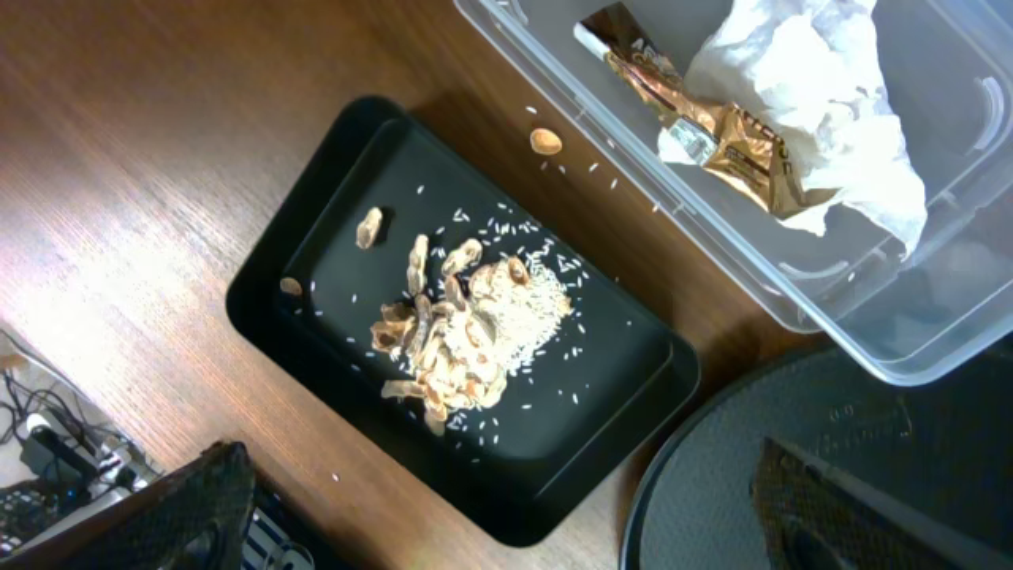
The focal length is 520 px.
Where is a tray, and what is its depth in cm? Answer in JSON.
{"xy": [515, 477], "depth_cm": 38.1}
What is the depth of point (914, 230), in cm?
28.4
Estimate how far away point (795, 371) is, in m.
0.33
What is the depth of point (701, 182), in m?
0.32
